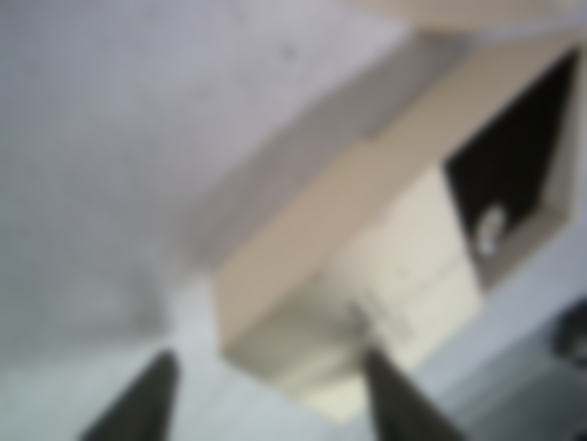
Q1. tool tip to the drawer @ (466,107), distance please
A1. 10.5 centimeters

